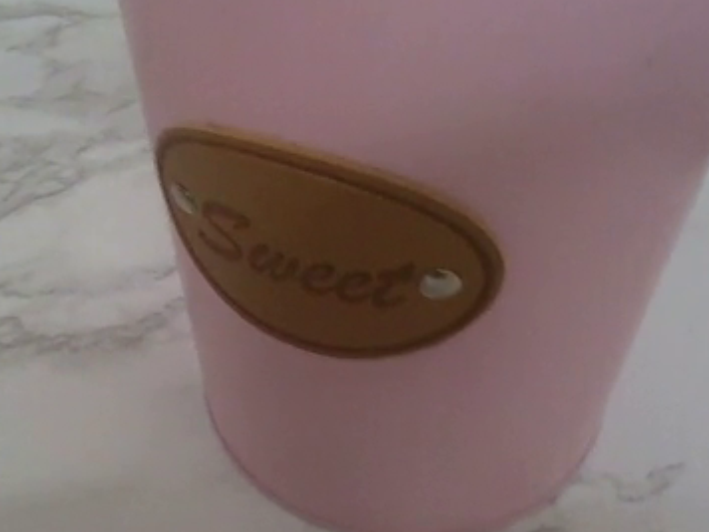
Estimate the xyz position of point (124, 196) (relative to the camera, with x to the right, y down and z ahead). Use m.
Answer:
(-0.077, -0.023, 0.262)

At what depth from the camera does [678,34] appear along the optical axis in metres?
0.10

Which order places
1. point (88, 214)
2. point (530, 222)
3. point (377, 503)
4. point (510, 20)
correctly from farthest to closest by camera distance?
1. point (88, 214)
2. point (377, 503)
3. point (530, 222)
4. point (510, 20)

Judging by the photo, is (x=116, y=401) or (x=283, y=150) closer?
(x=283, y=150)

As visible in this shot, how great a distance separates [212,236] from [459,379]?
4.7 cm

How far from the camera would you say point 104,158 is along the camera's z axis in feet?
0.91

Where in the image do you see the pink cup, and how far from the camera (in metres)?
(435, 212), 0.106 metres

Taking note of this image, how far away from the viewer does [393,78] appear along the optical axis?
0.09 meters

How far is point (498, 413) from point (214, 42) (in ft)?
0.27

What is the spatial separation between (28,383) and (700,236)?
8.01 inches

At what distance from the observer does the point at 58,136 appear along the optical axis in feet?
0.94

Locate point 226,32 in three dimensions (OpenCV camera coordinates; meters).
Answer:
(-0.016, -0.028, 0.098)

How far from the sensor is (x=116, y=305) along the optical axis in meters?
0.23

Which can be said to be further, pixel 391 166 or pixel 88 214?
pixel 88 214

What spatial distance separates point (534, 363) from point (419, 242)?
3.8cm

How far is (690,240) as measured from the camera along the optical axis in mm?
249

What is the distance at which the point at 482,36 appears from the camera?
89mm

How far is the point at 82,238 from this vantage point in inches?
9.71
